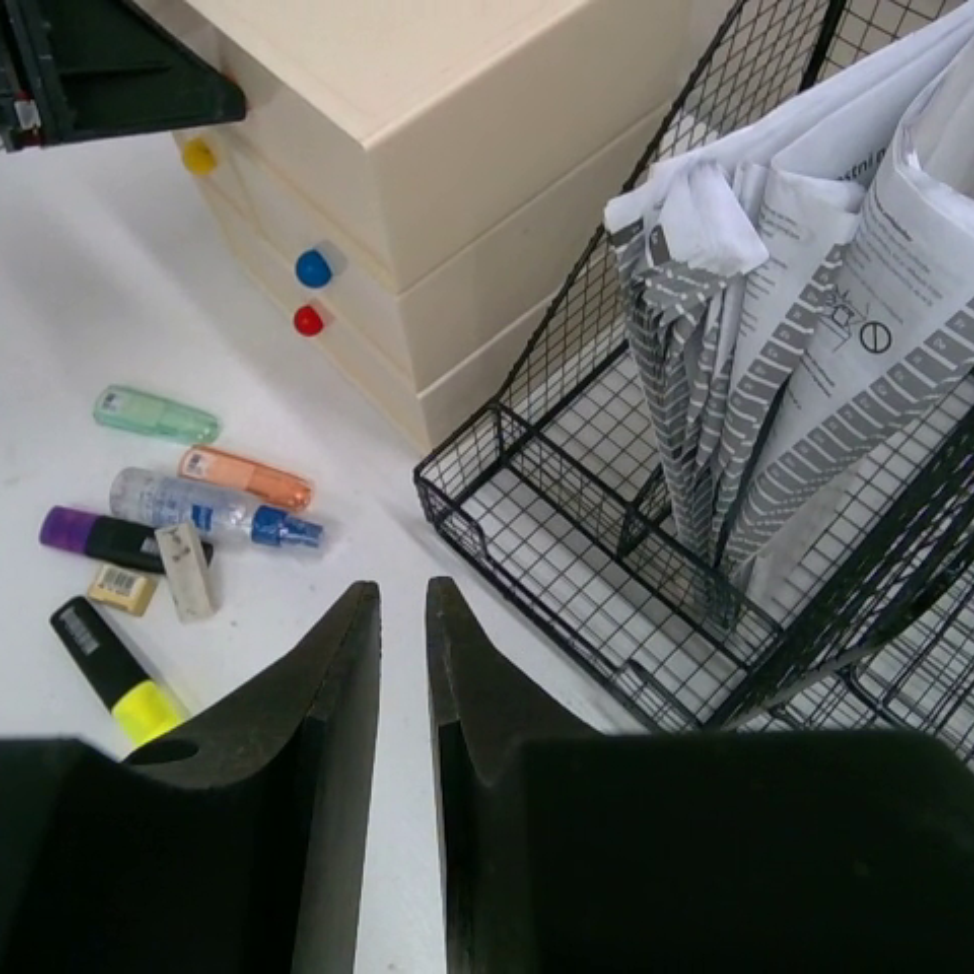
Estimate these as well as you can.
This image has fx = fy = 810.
If you covered the half of the photo that does show the yellow cap near (x=147, y=711), which half would stay visible, left or right?
A) right
B) left
Answer: A)
If this photo were printed and then turned round through a full circle, which side would the blue cap near (x=276, y=528) be on, left or right?
A) left
B) right
Answer: A)
To crop the yellow cap near (x=147, y=711) out of the photo while keeping the blue cap near (x=276, y=528), which edge should you trim from: top or bottom?
A) bottom
B) top
Answer: A)
If this photo were flipped upside down, would the yellow cap near (x=147, y=711) appear below the pale green bottle near (x=132, y=410)?
A) no
B) yes
Answer: A)
